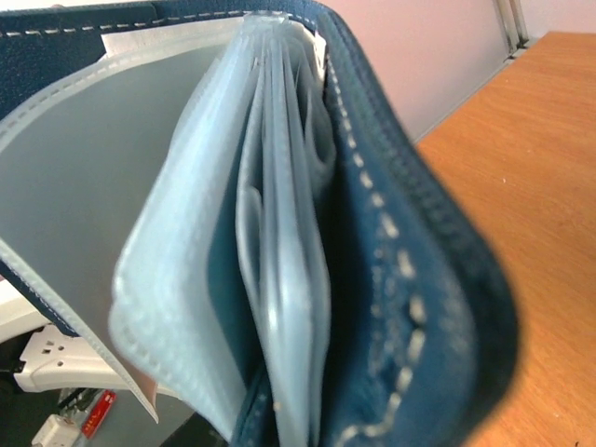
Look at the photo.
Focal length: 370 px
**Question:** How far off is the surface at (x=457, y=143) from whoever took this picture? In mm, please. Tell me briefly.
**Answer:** Looks like 637 millimeters.

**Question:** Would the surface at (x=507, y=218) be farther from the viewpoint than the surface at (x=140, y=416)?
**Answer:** No

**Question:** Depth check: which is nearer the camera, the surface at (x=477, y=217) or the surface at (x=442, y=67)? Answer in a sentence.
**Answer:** It looks like the surface at (x=477, y=217) is nearer.

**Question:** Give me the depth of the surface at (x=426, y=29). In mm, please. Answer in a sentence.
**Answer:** It's 669 millimeters away.

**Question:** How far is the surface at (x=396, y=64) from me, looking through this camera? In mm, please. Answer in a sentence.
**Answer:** It's 683 millimeters away.

